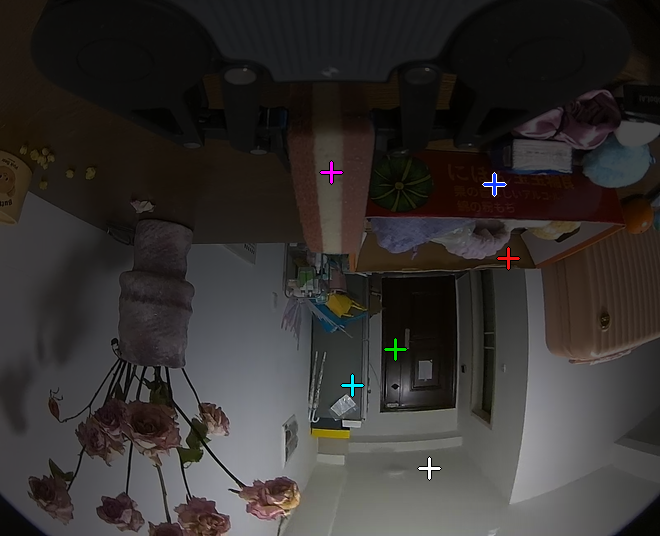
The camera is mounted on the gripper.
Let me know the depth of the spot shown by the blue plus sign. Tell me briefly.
Estimated at 24.7 cm.
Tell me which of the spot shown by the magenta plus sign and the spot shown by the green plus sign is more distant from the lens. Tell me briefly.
The spot shown by the green plus sign is more distant.
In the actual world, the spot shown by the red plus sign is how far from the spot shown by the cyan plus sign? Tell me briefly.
Best guess: 259.5 cm.
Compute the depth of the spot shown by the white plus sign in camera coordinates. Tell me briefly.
It's 283.9 cm away.
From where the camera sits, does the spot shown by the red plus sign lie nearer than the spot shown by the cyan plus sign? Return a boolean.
true
